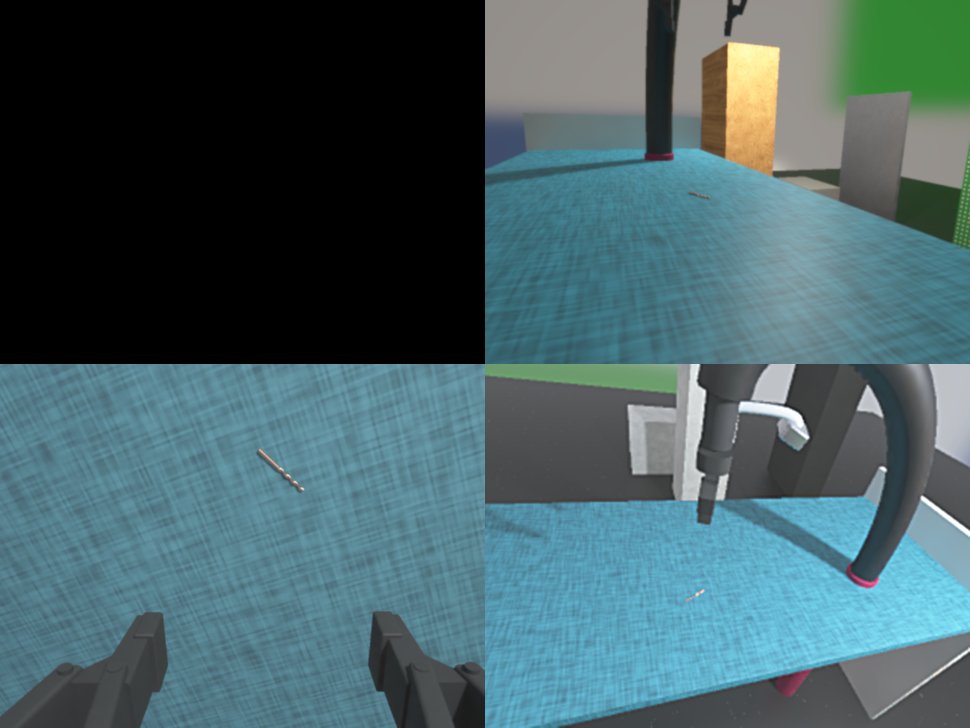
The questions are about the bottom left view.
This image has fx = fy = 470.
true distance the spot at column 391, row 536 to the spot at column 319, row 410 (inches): 5
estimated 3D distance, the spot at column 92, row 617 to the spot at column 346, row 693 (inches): 11
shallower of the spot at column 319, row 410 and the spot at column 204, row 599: spot at column 319, row 410
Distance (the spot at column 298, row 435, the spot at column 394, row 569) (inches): 6
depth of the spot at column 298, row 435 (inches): 16
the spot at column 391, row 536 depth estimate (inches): 17
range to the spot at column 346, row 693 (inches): 20
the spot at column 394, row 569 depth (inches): 17
